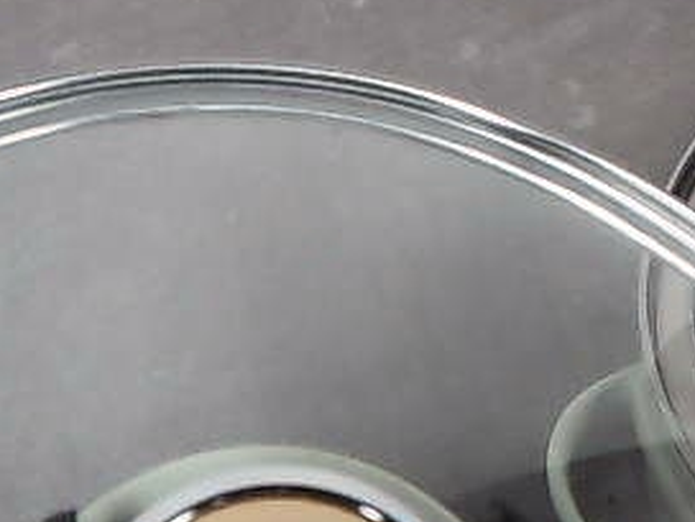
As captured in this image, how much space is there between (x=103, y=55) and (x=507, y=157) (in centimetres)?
56.2

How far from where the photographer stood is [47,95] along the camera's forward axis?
20.5 cm

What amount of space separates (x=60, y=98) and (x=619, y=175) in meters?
0.099

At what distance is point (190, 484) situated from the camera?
116 mm

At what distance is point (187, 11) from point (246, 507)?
64.9cm

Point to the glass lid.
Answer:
(213, 285)

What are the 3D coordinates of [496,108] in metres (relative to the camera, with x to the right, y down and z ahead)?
(0.077, -0.078, 0.608)

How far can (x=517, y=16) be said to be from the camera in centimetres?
64.3

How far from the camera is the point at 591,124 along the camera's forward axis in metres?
0.584

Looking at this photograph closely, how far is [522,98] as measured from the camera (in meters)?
0.607

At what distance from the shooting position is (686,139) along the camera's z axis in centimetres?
56.1

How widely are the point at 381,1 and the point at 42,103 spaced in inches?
19.65

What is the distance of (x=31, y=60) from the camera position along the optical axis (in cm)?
75.1

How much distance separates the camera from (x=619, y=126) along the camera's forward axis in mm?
578

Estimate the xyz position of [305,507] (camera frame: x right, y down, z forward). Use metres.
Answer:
(-0.004, 0.025, 0.115)
